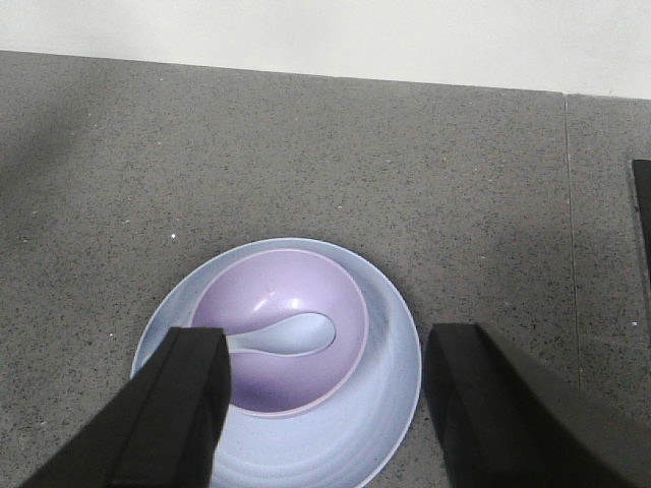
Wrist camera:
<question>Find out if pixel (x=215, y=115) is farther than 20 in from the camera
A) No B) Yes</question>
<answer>B</answer>
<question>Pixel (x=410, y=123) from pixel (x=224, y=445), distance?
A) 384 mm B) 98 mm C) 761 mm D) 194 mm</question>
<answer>A</answer>
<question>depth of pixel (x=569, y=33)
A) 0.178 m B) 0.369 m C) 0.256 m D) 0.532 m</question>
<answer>D</answer>
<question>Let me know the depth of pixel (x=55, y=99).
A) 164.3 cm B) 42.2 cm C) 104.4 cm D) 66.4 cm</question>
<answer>D</answer>
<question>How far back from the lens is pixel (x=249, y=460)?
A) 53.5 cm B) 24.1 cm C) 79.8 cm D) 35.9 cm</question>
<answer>D</answer>
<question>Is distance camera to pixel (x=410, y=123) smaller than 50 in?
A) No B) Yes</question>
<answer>B</answer>
